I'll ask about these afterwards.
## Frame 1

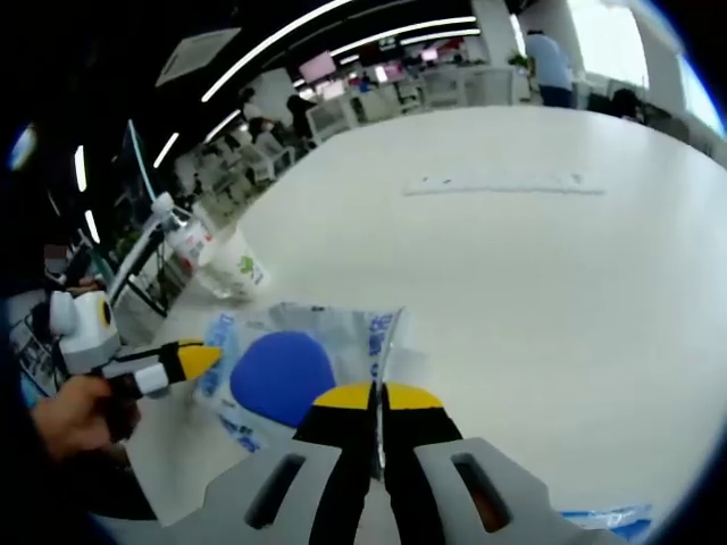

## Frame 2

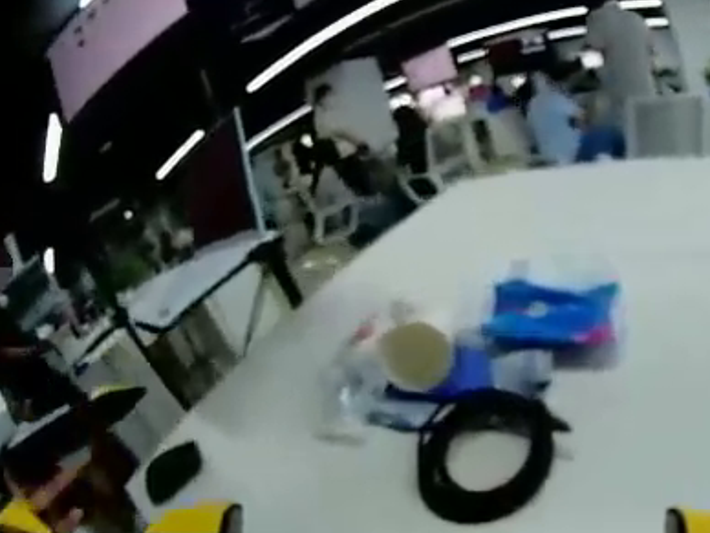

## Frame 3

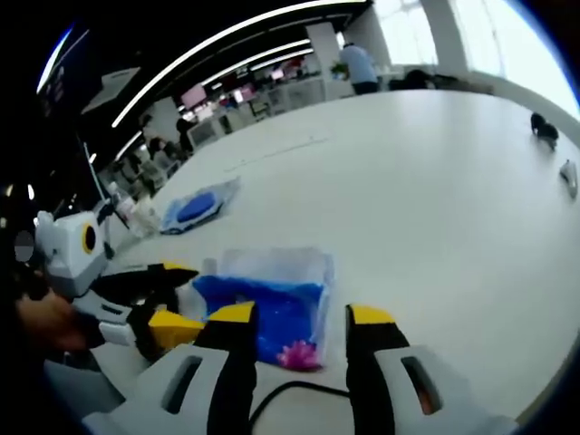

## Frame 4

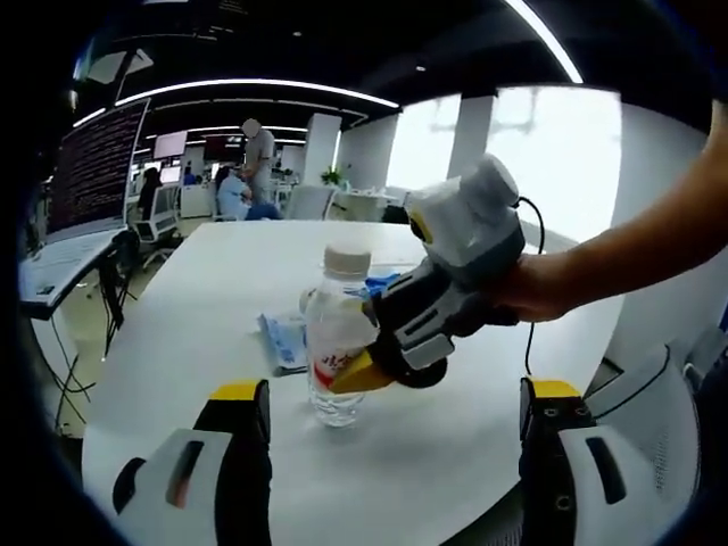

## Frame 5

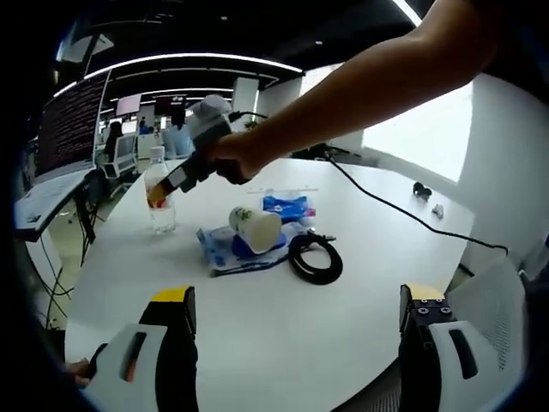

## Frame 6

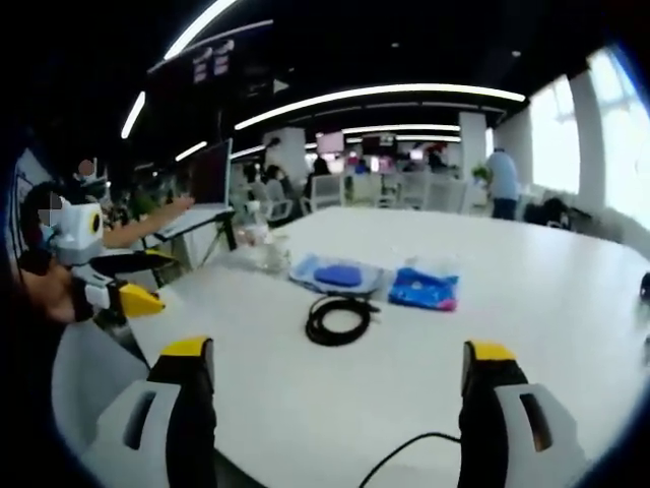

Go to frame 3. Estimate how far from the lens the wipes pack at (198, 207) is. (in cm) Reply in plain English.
The camera is 35.9 cm from the wipes pack at (198, 207).
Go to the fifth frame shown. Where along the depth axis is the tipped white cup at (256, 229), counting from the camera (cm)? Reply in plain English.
It's roughly 28.9 cm from the lens.
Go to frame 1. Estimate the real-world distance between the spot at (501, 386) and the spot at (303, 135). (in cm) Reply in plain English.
Roughly 281.2 cm in a straight line.
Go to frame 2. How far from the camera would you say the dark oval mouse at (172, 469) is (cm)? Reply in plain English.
Approximately 39.9 cm.
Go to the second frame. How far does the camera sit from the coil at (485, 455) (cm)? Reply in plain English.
Estimated at 25.8 cm.
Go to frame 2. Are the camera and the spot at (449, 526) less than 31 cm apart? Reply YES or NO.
YES
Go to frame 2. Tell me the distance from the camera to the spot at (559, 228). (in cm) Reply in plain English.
Somewhere near 58.6 cm.
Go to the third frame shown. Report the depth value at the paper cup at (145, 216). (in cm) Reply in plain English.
35.8 cm from the camera.
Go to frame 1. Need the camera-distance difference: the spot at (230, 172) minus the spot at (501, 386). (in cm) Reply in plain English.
358.0 cm.
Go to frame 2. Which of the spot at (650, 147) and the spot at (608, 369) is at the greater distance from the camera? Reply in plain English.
The spot at (650, 147), by depth.
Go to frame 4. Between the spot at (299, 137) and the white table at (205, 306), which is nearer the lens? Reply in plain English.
Should be the white table at (205, 306).
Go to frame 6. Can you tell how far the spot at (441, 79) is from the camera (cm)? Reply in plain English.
It's about 271.6 cm away.
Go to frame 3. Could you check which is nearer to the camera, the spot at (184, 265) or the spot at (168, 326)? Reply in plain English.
the spot at (168, 326)
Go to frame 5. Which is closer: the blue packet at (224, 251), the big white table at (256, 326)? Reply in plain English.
Pretty sure it's the big white table.
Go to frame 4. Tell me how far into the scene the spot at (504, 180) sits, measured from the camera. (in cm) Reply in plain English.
Its depth is about 12.6 cm.
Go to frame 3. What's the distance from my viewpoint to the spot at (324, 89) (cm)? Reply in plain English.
It's about 149.3 cm away.
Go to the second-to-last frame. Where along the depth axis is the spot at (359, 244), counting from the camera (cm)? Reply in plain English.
About 40.4 cm.
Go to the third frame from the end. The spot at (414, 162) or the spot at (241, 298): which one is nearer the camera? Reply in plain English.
The spot at (241, 298) is the nearer one.
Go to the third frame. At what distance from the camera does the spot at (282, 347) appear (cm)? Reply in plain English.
12.7 cm, roughly.
